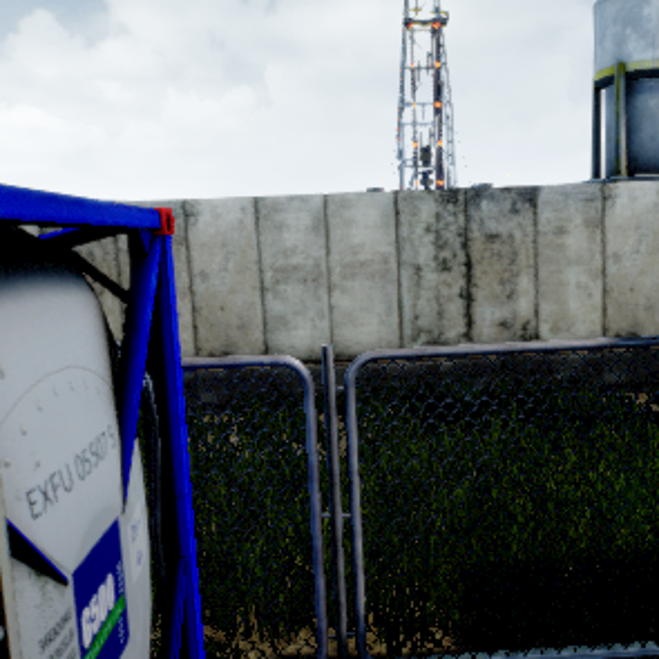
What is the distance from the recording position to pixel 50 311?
2.59 metres

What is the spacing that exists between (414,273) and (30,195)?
35.3 ft

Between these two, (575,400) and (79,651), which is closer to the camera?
(79,651)

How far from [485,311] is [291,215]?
3.83m

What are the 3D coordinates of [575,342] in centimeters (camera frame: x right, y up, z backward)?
(145, -8, -412)

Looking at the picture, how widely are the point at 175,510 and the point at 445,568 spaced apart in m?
3.17

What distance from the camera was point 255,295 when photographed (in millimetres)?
12669

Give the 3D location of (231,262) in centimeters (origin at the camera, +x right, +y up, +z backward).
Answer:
(-167, 117, -1261)

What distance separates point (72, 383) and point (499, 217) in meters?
10.8

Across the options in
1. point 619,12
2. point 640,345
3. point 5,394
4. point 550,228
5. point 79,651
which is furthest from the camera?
point 619,12

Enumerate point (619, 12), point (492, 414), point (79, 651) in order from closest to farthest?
point (79, 651), point (492, 414), point (619, 12)

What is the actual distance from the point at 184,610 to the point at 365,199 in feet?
30.9

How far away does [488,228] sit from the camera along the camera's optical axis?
1247 centimetres

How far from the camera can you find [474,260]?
41.1 feet

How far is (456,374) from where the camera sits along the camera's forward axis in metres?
12.8

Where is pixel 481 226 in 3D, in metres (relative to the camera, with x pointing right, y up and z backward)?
(2.71, 1.82, -12.46)

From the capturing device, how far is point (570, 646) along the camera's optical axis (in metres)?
4.79

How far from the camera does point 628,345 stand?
13.5 ft

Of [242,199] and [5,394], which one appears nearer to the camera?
[5,394]

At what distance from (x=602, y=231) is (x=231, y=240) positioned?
654 cm

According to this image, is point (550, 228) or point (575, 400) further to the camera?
point (550, 228)

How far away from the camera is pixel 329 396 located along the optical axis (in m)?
4.17

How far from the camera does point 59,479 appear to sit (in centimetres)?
228
